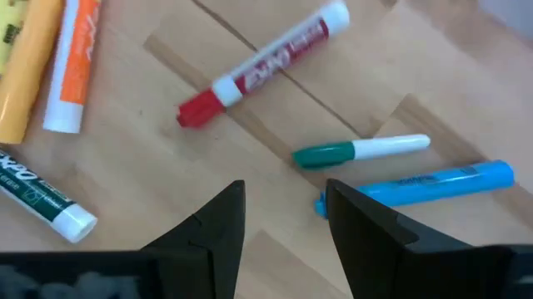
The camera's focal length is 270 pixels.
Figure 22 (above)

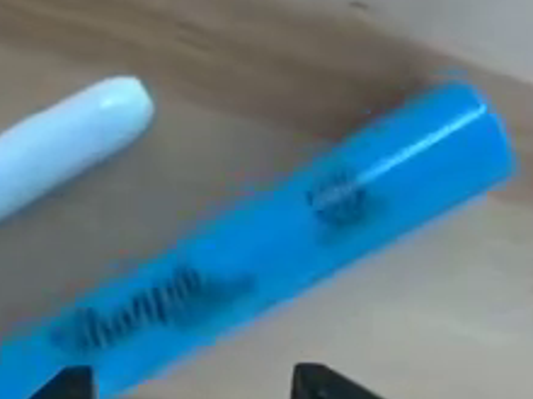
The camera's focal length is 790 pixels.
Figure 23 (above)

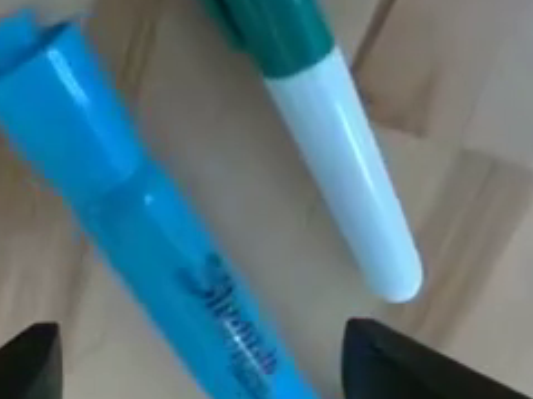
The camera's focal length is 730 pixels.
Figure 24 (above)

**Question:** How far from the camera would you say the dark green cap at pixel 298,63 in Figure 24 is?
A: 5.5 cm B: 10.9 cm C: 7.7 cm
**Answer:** B

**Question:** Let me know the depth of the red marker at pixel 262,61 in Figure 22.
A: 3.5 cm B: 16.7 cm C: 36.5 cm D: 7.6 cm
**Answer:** B

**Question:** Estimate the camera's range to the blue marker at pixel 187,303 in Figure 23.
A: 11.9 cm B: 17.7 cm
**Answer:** A

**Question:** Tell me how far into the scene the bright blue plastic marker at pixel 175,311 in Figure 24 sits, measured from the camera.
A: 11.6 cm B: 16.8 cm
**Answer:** A

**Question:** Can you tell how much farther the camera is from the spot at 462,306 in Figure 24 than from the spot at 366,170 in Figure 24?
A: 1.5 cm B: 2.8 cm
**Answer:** B

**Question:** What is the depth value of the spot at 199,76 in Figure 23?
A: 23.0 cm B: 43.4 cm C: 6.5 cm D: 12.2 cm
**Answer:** D

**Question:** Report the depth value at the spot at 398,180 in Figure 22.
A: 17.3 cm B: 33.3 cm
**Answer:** A

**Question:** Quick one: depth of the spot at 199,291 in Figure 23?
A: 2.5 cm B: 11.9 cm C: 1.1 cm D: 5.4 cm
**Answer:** B

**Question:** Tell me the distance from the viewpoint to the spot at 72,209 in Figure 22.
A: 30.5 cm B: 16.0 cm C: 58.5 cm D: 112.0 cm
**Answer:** B

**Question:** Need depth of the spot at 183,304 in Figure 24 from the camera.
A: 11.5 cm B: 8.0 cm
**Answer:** A

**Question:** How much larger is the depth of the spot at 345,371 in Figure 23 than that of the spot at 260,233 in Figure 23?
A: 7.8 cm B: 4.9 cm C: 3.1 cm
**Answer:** C

